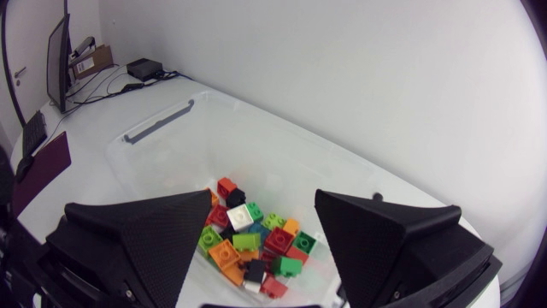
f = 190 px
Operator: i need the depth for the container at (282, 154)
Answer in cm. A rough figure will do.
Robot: 25 cm
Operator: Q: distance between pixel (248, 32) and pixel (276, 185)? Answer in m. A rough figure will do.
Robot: 0.44 m
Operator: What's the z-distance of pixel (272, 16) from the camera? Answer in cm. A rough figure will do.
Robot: 43 cm
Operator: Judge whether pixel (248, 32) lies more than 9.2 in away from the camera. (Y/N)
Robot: Y
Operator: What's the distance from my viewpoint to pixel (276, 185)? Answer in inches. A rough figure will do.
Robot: 11 in
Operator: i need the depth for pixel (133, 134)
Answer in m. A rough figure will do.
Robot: 0.21 m
